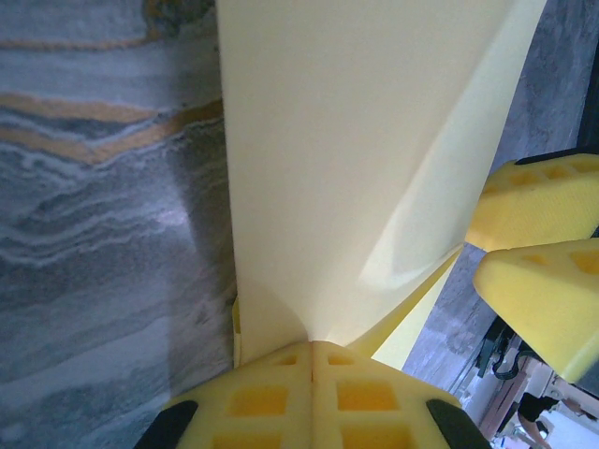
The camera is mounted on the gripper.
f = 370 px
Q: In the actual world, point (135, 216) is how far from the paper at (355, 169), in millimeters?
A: About 43 mm
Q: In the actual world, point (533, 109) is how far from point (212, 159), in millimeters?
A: About 187 mm
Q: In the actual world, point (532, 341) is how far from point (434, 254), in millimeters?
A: About 40 mm
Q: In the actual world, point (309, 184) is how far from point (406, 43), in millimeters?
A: About 34 mm
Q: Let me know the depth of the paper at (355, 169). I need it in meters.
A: About 0.075 m
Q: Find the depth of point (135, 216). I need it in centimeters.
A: About 4.8 cm
